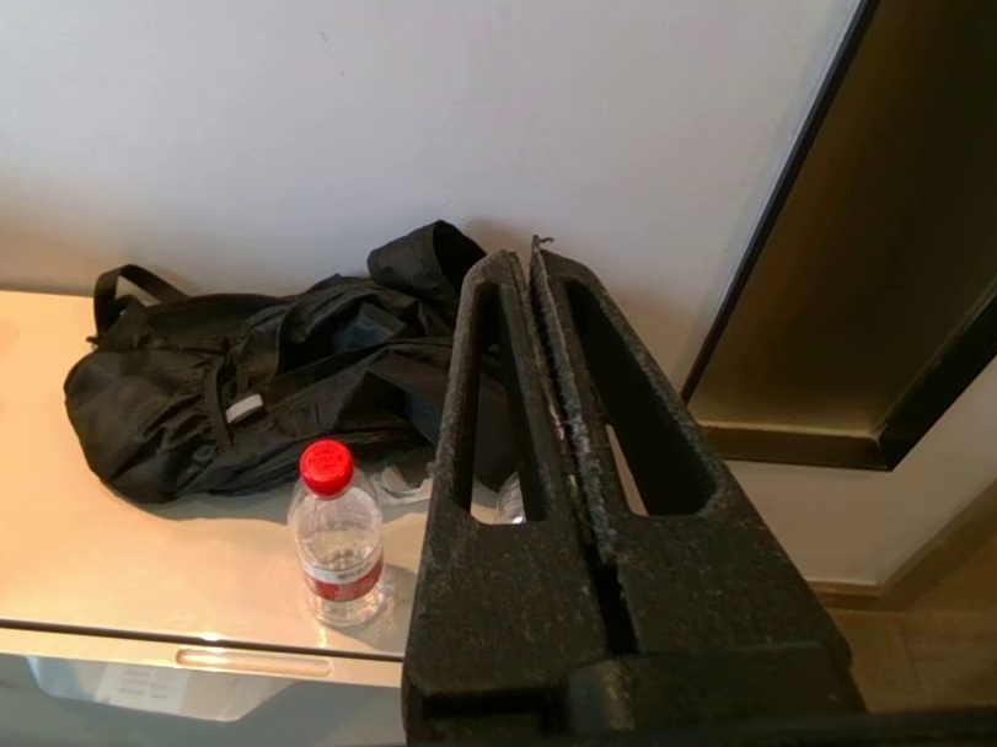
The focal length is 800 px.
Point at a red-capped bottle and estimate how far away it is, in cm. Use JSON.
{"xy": [333, 515], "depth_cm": 51.7}
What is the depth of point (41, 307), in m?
0.86
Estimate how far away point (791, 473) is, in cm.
105.2
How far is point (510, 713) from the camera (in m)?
0.07
